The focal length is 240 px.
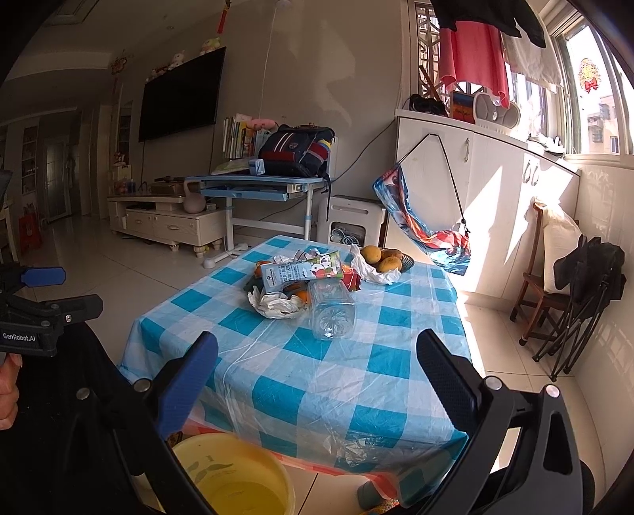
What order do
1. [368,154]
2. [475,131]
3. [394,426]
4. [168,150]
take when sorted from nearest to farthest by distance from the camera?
[394,426] < [475,131] < [368,154] < [168,150]

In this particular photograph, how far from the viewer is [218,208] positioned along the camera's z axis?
5.473 ft

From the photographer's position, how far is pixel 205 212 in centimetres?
154.7

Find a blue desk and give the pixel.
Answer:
(262, 186)

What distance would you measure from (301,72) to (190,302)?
5.298 ft

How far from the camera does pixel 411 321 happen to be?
37.3 cm

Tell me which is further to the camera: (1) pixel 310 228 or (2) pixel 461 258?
(1) pixel 310 228

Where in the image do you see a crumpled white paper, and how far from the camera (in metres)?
(277, 307), 0.331 metres

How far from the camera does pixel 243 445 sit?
1.021 ft

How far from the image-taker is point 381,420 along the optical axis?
0.202 m

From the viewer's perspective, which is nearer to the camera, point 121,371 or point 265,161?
point 121,371

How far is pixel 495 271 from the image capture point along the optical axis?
1.107 metres

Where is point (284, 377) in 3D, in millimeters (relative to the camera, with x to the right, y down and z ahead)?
(-37, 126, 254)

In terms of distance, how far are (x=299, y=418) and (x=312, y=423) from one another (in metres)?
0.014

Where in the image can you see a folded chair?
(587, 301)

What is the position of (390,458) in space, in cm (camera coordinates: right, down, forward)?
(8.4, 22.3, 20.6)

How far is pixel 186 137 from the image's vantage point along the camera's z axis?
5.587ft

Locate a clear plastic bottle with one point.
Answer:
(331,313)

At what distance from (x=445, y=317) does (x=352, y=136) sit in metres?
1.295

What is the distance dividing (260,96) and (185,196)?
88.6 centimetres

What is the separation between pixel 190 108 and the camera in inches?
60.36

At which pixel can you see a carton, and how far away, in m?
(303,271), 0.360 m
